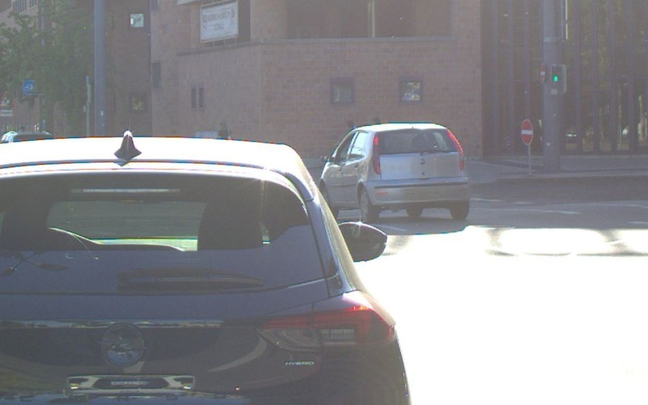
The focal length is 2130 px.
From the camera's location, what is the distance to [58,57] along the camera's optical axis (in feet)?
258

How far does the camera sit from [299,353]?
5.79 m

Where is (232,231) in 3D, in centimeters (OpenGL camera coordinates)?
(-26, -8, -613)

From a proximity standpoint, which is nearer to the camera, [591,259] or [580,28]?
[591,259]

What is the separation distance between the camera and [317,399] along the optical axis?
5.84 metres

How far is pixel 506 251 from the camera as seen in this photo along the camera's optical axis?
2513 centimetres

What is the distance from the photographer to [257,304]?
19.3 feet

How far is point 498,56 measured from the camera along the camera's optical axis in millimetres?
74683

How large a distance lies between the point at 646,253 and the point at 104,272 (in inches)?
736

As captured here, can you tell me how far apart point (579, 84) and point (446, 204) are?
43.1m

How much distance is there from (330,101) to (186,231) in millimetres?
68676

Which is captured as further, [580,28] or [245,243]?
[580,28]

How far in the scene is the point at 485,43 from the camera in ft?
245

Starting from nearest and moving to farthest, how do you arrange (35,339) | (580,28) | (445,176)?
(35,339), (445,176), (580,28)

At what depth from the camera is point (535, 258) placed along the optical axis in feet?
78.2

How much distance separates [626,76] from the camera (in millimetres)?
73283

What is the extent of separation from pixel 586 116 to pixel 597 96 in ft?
2.90

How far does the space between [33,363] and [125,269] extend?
92.3 inches

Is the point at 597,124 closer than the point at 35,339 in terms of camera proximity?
No

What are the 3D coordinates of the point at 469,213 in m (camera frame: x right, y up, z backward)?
(2.33, -0.16, -34.24)

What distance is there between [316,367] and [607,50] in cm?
7121

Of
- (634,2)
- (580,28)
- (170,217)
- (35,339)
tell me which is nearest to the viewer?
(35,339)

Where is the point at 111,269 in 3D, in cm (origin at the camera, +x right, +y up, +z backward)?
(-81, -25, -807)
